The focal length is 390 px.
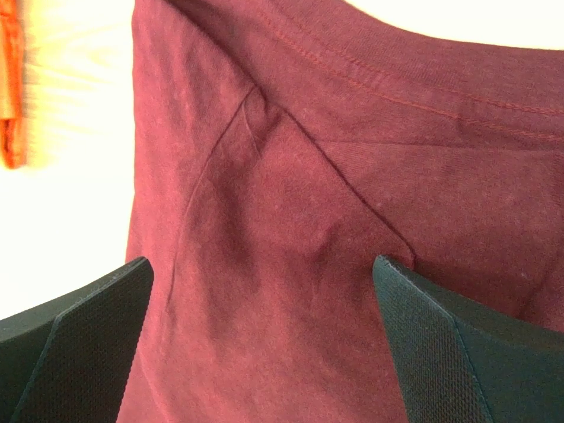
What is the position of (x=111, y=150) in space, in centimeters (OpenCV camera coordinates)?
(-11.6, -4.1, 26.0)

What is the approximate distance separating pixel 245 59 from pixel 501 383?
171 mm

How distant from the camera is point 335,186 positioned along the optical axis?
16.1cm

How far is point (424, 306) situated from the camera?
100mm

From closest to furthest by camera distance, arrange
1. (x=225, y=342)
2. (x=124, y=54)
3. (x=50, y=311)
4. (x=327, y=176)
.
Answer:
(x=50, y=311) → (x=327, y=176) → (x=225, y=342) → (x=124, y=54)

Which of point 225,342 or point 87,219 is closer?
point 225,342

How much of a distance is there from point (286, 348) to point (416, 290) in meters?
0.088

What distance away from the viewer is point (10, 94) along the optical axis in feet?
1.084

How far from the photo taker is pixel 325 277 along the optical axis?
165mm

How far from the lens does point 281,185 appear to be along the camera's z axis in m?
0.175

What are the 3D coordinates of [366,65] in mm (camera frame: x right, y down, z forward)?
(34, -59, 157)

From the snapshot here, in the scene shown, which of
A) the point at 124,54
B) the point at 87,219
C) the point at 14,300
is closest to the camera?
the point at 124,54

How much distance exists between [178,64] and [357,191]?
4.60 inches

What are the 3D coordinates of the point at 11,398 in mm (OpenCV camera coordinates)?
(-50, 35, 70)

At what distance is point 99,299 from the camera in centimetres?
10.5

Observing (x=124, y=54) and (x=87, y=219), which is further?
(x=87, y=219)

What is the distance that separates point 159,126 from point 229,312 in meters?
0.108

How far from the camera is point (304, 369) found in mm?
170

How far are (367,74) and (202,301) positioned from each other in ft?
0.436

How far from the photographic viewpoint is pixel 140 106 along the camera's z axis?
0.222 meters

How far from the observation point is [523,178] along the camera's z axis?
12.7 centimetres

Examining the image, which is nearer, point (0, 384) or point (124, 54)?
point (0, 384)

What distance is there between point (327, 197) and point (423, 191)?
38mm
